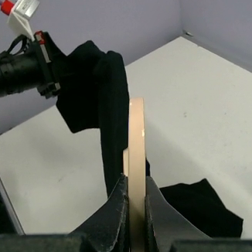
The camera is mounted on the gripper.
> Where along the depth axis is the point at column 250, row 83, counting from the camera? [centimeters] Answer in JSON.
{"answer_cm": 80.2}
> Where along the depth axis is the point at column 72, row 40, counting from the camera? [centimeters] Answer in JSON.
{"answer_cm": 88.3}
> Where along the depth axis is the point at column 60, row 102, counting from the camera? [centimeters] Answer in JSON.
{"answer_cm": 51.2}
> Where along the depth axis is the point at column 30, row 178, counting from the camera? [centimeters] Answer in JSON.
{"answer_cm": 72.7}
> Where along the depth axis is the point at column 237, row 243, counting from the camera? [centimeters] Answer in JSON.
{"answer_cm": 3.3}
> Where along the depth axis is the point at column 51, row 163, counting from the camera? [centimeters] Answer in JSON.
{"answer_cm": 74.6}
